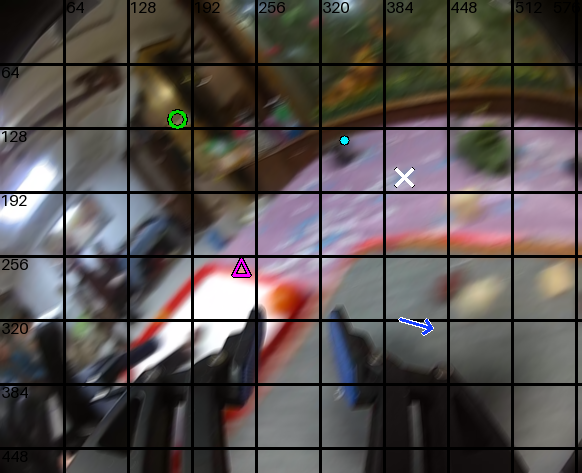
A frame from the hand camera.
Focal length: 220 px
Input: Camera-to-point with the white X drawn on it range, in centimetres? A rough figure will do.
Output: 33
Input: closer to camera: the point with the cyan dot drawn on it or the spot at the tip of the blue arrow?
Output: spot at the tip of the blue arrow
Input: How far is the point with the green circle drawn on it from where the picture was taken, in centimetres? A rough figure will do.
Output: 175
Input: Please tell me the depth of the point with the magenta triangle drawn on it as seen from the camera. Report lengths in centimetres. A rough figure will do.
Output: 38
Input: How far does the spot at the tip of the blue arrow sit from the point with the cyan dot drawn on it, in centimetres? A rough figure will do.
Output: 46
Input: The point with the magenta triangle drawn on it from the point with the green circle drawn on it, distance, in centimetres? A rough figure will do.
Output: 228
